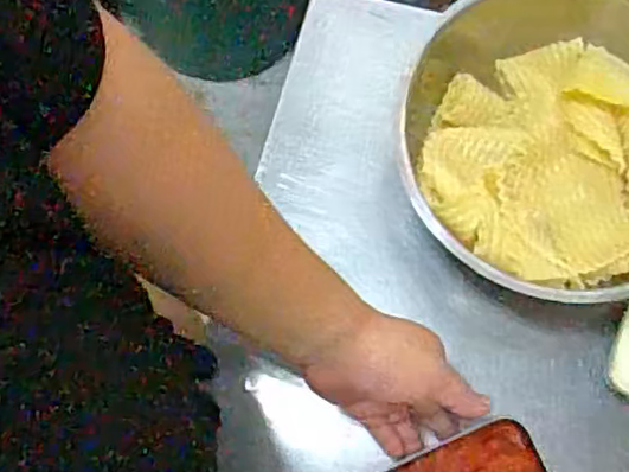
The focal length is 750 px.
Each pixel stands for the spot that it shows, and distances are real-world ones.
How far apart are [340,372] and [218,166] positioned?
0.158 m

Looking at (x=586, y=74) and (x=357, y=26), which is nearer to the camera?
(x=586, y=74)

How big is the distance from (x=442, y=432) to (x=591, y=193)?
23.7cm

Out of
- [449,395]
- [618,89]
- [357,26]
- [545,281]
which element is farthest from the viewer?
[357,26]

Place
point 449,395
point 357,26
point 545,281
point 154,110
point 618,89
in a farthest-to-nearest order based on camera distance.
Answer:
point 357,26, point 618,89, point 545,281, point 449,395, point 154,110

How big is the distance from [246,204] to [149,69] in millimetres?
91

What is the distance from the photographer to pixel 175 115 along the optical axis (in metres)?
0.387

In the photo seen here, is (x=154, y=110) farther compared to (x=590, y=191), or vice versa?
(x=590, y=191)

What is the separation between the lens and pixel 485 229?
56.8 centimetres

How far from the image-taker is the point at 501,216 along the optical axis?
22.61 inches

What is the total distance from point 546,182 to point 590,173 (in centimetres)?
3.7

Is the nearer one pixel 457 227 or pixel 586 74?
pixel 457 227

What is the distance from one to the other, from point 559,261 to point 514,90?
0.530 feet

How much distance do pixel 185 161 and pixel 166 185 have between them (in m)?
0.016

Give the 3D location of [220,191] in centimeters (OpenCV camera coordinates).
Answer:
(-5.1, -2.4, 41.2)

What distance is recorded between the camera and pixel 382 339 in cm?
46.8

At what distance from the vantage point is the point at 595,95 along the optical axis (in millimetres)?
622

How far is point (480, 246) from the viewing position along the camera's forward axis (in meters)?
0.565

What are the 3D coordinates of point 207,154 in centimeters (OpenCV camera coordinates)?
(-5.7, -4.3, 40.3)

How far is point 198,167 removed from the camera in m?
0.403

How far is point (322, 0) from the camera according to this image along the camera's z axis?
27.86 inches

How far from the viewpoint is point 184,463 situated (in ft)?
1.345

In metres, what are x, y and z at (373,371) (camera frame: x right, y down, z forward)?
(0.038, 0.087, 0.475)
